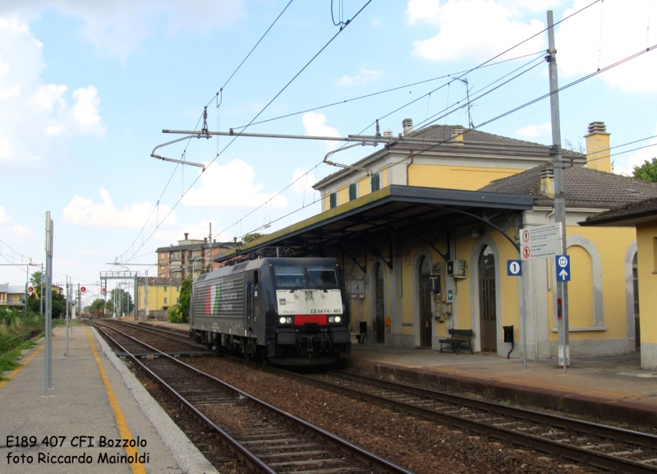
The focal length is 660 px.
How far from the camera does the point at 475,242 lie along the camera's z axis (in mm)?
18828

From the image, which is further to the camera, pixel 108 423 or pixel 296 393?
pixel 296 393

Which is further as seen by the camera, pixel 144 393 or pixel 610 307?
pixel 610 307

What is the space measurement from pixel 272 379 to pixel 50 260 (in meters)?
6.50

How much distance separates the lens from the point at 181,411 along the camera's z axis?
11.7 meters

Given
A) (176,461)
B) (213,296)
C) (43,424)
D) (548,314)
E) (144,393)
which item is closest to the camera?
(176,461)

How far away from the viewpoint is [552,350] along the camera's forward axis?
16.7 meters

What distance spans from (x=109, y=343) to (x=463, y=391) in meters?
22.7

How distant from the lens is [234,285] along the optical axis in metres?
20.3

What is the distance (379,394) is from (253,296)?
5.92 m

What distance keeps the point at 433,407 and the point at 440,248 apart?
9.56 metres

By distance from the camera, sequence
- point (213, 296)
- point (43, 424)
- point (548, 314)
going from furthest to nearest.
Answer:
point (213, 296), point (548, 314), point (43, 424)

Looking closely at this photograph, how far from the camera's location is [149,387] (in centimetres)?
1502

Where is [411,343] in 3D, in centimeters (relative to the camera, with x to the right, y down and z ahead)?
(279, 360, 2244)

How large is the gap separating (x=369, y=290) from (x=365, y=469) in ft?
61.4

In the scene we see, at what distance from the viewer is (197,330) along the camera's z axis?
28000 millimetres

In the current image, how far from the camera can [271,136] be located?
15.7 m

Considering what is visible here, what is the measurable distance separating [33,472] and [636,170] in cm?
4100

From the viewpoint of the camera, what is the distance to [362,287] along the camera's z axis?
975 inches

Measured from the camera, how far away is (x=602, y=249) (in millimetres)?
17719

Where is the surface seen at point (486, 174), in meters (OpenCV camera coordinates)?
(7.20, -2.84, 30.28)

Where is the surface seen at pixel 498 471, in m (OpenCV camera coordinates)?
(1.86, 2.56, 7.28)

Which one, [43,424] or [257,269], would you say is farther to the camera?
[257,269]
